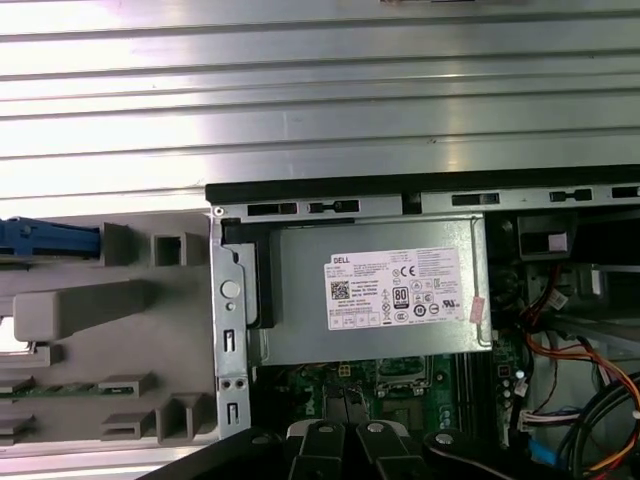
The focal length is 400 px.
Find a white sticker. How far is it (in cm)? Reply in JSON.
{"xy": [394, 287], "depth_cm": 22.3}
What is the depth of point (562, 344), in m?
0.35
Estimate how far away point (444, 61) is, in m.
0.39
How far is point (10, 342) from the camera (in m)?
0.35
